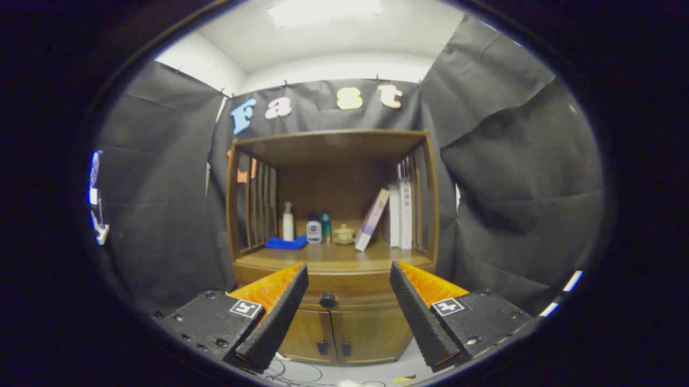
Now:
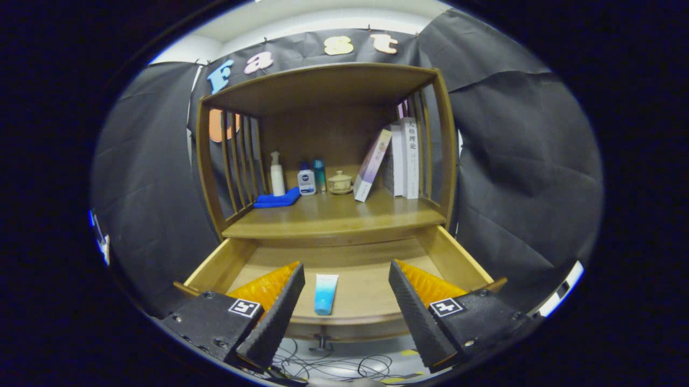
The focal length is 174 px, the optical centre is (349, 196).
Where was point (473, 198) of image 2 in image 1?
[469, 246]
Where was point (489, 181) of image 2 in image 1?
[483, 228]
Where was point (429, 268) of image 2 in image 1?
hidden
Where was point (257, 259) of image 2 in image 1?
hidden
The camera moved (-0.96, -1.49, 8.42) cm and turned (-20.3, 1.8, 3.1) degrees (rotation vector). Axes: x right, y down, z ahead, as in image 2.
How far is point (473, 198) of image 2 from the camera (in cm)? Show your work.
In image 1: (469, 246)
Lens distortion: too large to triangulate
Estimated depth ~ 76.5 cm
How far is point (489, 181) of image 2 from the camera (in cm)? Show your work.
In image 1: (483, 228)
Lens distortion: too large to triangulate
Estimated depth ~ 65.6 cm
